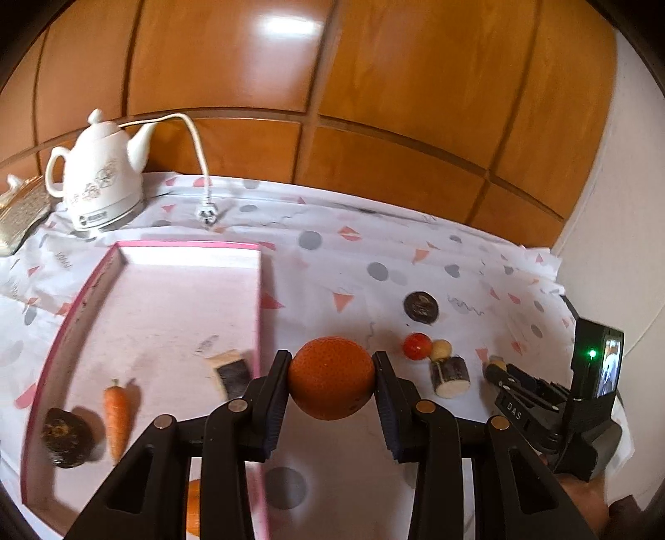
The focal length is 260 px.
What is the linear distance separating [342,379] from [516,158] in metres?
0.592

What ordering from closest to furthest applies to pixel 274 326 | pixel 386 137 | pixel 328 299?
pixel 274 326 < pixel 328 299 < pixel 386 137

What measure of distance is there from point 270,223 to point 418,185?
295mm

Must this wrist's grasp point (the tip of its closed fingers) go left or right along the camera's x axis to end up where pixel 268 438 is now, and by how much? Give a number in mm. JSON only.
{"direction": "left", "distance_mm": 19}

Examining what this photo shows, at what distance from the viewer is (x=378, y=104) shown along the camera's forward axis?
0.341m

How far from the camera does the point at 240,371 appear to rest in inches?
5.99

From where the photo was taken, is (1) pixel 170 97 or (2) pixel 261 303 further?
(1) pixel 170 97

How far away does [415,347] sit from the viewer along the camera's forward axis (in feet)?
0.756

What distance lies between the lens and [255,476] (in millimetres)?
124

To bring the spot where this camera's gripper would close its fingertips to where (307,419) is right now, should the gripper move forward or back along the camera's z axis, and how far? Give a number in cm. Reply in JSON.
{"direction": "forward", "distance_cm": 4.0}

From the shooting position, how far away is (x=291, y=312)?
0.247 metres

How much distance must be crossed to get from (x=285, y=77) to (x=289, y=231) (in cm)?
26.7

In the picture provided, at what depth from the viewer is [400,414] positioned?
74 millimetres

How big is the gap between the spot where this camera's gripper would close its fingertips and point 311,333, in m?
0.106

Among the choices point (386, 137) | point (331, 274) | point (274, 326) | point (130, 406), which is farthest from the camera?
point (386, 137)

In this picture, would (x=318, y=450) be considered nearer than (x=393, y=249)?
Yes

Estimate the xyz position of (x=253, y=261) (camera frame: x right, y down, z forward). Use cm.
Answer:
(-8.4, -3.1, 27.1)

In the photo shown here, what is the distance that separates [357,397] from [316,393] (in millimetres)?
17

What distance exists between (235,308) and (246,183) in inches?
10.05

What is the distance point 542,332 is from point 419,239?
29.0cm

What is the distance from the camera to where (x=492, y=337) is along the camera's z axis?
293mm

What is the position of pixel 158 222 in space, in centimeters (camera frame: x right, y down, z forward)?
(-24.8, -9.7, 30.1)

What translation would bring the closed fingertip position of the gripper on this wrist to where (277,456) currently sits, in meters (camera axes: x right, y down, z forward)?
(-0.035, 0.079, 0.014)

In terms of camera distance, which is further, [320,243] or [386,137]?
[386,137]

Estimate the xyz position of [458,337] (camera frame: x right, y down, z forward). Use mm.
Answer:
(157, 59, 280)

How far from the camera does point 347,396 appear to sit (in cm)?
9.6

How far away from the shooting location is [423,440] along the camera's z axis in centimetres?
6.4
